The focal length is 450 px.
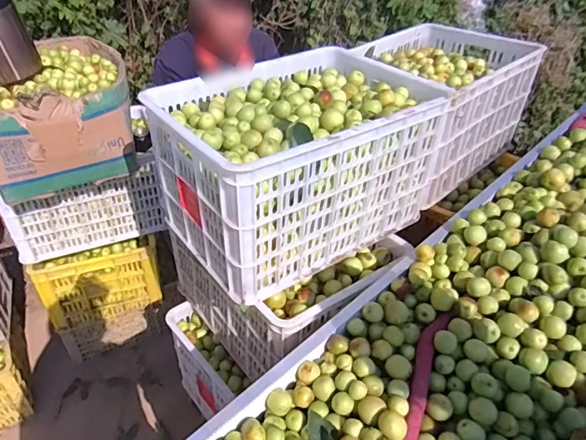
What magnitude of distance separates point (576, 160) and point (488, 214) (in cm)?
28.5

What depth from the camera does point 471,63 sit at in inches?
50.22

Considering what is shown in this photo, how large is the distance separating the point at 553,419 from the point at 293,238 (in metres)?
0.45

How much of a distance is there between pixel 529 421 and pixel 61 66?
1362 mm

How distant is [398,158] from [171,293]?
38.78 inches

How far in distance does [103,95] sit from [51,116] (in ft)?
0.45

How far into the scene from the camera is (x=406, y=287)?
0.79 meters

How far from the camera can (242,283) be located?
29.20 inches

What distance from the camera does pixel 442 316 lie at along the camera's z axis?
2.506ft

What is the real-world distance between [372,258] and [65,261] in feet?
3.30

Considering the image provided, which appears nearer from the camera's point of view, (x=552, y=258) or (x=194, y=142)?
(x=194, y=142)

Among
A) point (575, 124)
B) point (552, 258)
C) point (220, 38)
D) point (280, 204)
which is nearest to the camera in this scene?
point (280, 204)

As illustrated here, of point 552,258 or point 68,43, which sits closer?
point 552,258

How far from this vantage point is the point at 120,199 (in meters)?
1.31

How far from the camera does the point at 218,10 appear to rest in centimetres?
146.7

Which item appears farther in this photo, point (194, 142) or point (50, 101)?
point (50, 101)

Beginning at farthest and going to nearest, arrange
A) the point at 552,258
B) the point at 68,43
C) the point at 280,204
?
1. the point at 68,43
2. the point at 552,258
3. the point at 280,204

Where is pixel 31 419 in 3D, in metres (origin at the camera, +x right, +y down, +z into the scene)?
(-0.895, 0.682, 1.482)

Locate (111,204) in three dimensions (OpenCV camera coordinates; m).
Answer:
(-0.540, -0.046, 1.309)

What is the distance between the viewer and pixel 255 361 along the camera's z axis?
0.91m

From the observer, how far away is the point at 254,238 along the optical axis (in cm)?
69.5

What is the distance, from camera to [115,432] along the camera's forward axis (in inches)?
57.09

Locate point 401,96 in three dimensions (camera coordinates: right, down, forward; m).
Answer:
(0.208, -0.239, 0.891)
